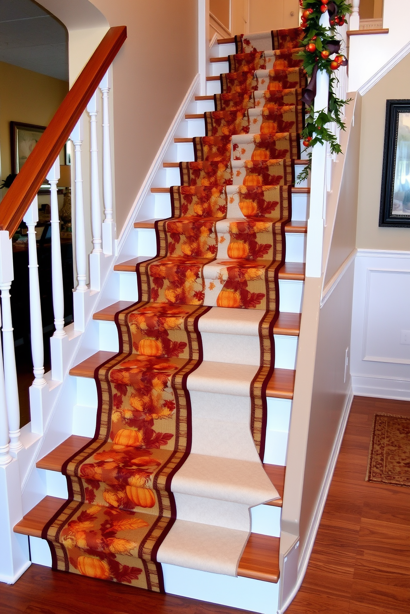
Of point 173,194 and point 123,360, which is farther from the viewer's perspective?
point 173,194

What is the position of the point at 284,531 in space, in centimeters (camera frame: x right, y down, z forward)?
(26, 73, 176)

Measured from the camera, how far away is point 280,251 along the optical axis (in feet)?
8.74

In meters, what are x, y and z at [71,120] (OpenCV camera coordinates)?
(-0.53, -0.75, 2.15)

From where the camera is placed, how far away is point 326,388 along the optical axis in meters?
2.44

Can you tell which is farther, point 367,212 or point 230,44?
point 230,44

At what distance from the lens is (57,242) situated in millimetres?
2098

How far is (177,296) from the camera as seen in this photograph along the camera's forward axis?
261cm

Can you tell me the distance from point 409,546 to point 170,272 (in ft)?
5.06

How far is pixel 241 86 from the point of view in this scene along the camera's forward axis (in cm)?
385

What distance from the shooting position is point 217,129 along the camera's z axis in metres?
3.59

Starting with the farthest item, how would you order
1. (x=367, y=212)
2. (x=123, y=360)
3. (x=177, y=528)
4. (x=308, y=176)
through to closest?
1. (x=367, y=212)
2. (x=308, y=176)
3. (x=123, y=360)
4. (x=177, y=528)

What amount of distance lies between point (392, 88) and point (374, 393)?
78.8 inches

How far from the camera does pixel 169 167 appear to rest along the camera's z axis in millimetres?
3305

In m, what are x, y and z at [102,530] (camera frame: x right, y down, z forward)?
(-0.36, 0.78, 1.88)

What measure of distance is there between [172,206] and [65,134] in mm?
1069

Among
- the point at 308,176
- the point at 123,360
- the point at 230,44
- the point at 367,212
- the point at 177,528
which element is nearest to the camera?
the point at 177,528

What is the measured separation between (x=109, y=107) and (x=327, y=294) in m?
1.40

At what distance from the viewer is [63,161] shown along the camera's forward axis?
738 cm

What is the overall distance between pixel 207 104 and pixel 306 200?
1412 millimetres

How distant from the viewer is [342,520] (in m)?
2.29

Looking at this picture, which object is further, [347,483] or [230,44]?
[230,44]

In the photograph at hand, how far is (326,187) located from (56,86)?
19.5 feet
